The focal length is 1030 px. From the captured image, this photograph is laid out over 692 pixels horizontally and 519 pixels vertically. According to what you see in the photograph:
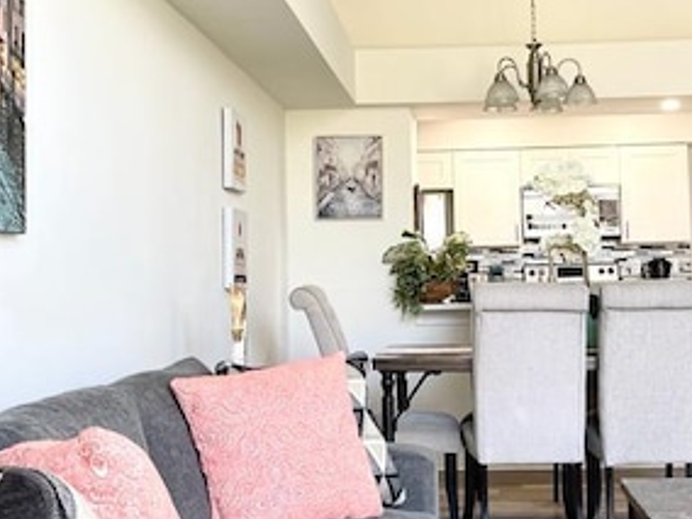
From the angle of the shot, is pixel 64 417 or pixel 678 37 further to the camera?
pixel 678 37

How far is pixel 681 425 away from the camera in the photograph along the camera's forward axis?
3965mm

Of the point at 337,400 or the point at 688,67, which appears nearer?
the point at 337,400

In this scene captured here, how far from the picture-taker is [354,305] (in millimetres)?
6086

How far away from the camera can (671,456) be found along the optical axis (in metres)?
3.96

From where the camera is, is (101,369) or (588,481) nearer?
(101,369)

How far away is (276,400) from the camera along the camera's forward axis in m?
2.62

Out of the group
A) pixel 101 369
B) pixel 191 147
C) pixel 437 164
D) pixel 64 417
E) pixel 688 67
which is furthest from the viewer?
pixel 437 164

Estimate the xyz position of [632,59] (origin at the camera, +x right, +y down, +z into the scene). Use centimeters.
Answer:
(161, -112, 562)

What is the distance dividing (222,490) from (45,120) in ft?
3.37

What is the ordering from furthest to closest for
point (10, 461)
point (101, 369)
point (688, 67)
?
1. point (688, 67)
2. point (101, 369)
3. point (10, 461)

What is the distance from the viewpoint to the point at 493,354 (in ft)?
13.0

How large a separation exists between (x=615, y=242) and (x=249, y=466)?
17.8 ft

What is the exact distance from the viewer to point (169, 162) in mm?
3814

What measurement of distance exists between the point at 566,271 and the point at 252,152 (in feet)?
9.66

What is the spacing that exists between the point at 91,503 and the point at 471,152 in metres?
6.45

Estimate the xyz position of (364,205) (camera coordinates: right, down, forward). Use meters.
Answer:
(0.11, -0.32, 6.09)

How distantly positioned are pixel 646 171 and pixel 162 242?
4689 millimetres

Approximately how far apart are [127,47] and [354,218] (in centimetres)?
291

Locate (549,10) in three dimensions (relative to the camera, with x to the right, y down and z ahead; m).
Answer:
(1.21, -1.48, 5.99)

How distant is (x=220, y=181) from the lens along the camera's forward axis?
456 centimetres

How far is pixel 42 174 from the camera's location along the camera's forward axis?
2658 millimetres

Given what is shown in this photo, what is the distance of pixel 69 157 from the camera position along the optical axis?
285 cm
